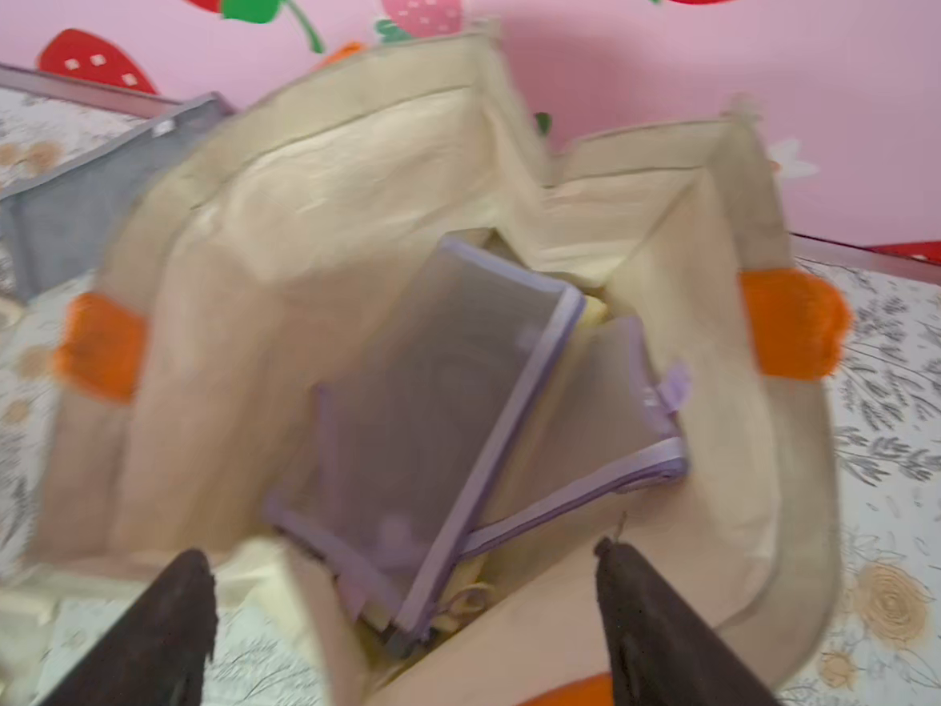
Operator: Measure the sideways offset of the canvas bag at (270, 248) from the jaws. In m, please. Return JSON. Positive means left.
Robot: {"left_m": 0.082}
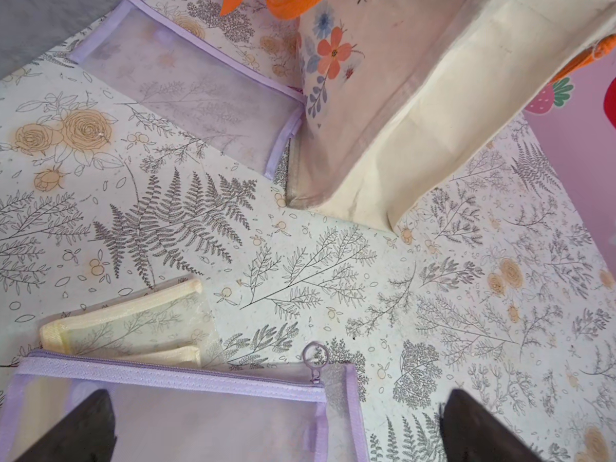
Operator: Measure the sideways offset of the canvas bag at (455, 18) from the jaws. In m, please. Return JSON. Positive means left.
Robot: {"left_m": -0.106}
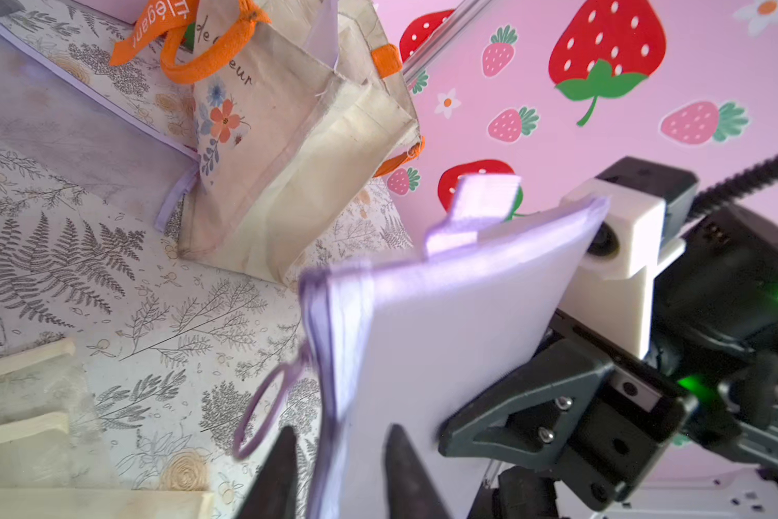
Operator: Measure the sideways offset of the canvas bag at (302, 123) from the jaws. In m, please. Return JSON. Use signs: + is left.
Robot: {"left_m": 0.039}
